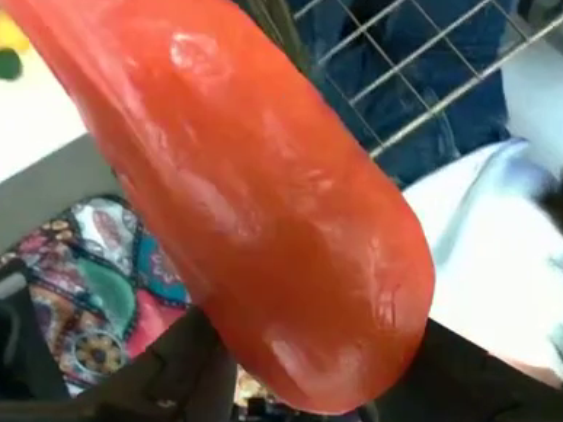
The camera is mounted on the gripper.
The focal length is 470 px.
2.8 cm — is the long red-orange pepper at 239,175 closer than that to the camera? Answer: no
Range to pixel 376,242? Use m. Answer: 0.073 m.
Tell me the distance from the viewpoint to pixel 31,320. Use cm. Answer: Its depth is about 196.2 cm.
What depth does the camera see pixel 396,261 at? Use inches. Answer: It's 2.9 in away.
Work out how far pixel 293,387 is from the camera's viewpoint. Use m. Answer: 0.077 m.
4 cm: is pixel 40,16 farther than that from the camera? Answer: yes
